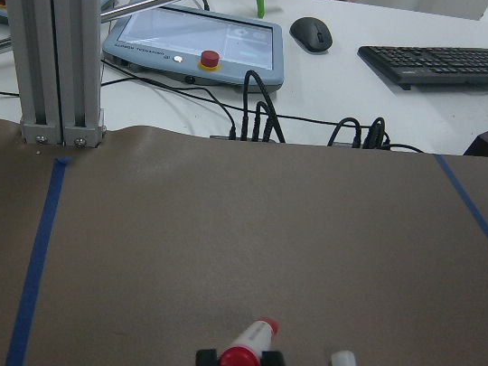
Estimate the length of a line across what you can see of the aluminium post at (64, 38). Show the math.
Real size: about 6.4 cm
Edge pixels: (11, 41), (99, 37)
Apparent size = sqrt((99 - 11)^2 + (41 - 37)^2) = 88 px
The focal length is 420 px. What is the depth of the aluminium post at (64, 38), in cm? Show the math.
Distance = focal length * real size / apparent size = 420 * 6.4 / 88 = 30.5 cm
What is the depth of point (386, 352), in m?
0.29
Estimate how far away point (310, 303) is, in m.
0.31
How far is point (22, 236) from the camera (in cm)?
31.1
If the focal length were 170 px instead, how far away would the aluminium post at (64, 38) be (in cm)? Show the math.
Distance = focal length * real size / apparent size = 170 * 6.4 / 88 = 12.4 cm
